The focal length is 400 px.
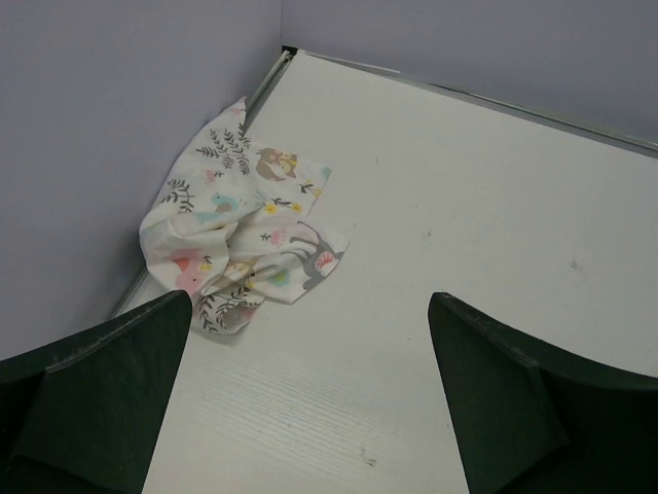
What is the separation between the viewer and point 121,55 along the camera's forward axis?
359 mm

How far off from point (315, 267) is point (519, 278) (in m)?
0.247

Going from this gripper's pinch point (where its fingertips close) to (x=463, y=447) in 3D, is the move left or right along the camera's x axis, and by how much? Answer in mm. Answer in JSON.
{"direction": "right", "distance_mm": 45}

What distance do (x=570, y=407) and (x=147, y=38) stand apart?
44.8cm

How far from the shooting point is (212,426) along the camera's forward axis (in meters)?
0.380

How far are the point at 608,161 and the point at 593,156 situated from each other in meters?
0.022

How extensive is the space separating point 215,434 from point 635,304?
0.500m

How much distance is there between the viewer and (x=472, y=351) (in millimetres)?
106

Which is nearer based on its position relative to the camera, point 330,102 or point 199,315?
point 199,315

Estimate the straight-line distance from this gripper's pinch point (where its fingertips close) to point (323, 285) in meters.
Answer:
0.311

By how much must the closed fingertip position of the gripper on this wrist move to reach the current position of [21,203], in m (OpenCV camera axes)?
(-0.229, -0.056, 0.157)

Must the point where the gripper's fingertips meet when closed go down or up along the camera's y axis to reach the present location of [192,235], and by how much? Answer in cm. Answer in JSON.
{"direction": "up", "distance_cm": 3.5}

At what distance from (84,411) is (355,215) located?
0.445 metres

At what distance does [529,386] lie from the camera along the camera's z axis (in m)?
0.077

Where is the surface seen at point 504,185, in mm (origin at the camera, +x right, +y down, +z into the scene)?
(250, -94, 557)

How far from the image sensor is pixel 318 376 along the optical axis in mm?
410

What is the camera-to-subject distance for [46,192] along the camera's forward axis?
12.89 inches

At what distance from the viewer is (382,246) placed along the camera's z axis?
491 millimetres

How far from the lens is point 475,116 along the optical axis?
2.062 ft

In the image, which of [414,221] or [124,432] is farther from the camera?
[414,221]

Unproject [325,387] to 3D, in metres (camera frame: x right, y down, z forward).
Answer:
(0.001, 0.135, 0.404)

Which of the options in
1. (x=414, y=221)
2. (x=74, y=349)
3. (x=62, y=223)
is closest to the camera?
(x=74, y=349)

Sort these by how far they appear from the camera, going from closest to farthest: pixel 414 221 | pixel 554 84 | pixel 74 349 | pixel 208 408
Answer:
1. pixel 74 349
2. pixel 208 408
3. pixel 414 221
4. pixel 554 84

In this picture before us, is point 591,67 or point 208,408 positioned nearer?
point 208,408

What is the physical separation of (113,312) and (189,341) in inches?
4.67

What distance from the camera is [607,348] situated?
44.6cm

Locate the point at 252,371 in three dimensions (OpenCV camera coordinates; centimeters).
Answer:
(-7.4, 12.0, 40.8)
